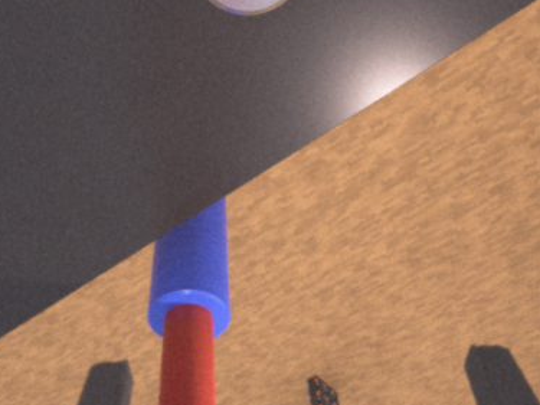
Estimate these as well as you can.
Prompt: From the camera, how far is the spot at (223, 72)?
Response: I'd say 51 cm.

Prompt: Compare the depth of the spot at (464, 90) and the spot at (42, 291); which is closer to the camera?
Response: Going with the spot at (42, 291).

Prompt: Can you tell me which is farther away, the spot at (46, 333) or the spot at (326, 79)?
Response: The spot at (46, 333), by depth.

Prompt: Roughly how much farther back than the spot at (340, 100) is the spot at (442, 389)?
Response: That's about 170 cm.

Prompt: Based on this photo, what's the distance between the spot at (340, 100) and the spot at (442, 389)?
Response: Around 196 cm.

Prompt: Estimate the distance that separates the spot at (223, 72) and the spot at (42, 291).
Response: Roughly 32 cm in a straight line.

